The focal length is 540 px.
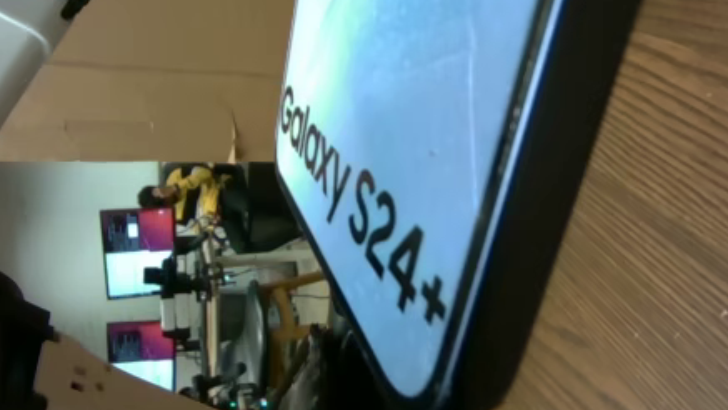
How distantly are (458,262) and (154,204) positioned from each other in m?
3.52

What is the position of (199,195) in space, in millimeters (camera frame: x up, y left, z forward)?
(61, 1016, 3349)

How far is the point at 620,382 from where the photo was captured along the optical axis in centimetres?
28.1

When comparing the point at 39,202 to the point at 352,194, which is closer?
the point at 352,194

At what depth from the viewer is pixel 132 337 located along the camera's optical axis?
335.2 cm

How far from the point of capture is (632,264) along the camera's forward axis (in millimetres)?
269

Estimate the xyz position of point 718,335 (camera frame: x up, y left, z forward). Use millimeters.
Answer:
(-55, -150, 229)

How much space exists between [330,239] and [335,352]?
1.9 cm

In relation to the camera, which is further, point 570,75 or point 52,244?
point 52,244

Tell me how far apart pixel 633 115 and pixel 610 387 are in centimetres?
14.1

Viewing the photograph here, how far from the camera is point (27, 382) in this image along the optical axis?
0.29 meters

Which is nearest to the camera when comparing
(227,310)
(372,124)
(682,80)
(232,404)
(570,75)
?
(570,75)

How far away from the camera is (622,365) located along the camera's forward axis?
0.28 metres

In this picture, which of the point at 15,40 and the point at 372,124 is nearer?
the point at 372,124

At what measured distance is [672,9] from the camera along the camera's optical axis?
0.24 m

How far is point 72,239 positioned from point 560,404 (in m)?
3.73

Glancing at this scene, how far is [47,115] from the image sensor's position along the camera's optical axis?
77.6 centimetres

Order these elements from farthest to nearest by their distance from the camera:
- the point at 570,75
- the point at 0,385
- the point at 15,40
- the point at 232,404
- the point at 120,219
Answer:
the point at 120,219
the point at 232,404
the point at 0,385
the point at 15,40
the point at 570,75

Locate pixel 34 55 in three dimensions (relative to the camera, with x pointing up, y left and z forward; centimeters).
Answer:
(5.0, 11.0, 17.6)

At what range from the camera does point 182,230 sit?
3.31m

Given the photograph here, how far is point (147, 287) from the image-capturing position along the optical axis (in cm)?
343.5

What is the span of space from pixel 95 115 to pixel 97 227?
300.9 centimetres

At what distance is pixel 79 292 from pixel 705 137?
12.910 feet
